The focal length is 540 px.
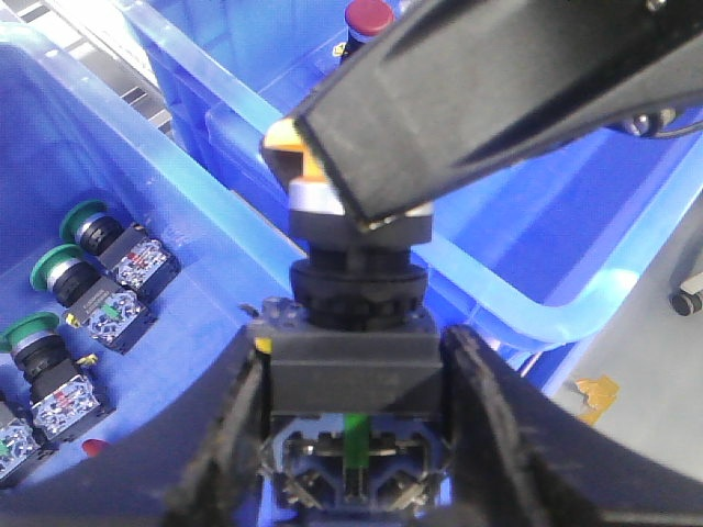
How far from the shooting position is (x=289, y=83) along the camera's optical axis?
18.85 inches

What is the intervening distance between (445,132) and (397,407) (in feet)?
0.162

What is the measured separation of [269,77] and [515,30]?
0.419 m

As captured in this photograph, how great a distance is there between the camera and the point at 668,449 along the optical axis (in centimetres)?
110.0

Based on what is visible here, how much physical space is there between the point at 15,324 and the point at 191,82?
0.624 feet

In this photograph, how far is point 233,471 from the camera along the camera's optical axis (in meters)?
0.080

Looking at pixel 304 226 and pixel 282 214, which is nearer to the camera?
pixel 304 226

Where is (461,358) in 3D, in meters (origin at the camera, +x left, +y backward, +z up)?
(-0.019, -0.095, -0.021)

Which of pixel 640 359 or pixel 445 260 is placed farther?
pixel 640 359

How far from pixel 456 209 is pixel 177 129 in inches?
8.77

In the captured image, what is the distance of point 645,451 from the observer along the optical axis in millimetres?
1099

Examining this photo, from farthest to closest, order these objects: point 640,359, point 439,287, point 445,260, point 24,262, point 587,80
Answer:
point 640,359, point 24,262, point 439,287, point 445,260, point 587,80

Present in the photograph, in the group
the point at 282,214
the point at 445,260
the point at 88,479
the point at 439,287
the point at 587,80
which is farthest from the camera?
the point at 282,214

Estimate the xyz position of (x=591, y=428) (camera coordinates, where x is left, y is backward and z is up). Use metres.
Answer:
(-0.032, -0.073, -0.025)

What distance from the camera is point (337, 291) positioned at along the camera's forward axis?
97 mm

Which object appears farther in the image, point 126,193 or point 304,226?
point 126,193

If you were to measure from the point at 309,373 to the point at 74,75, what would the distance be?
9.50 inches

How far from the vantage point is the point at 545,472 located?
0.206 feet

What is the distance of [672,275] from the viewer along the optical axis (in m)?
1.292

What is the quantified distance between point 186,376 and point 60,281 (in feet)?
0.338

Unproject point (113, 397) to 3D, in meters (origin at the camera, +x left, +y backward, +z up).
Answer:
(0.156, -0.354, -0.104)

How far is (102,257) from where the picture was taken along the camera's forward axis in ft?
1.201

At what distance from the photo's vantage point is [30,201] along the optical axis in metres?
0.364
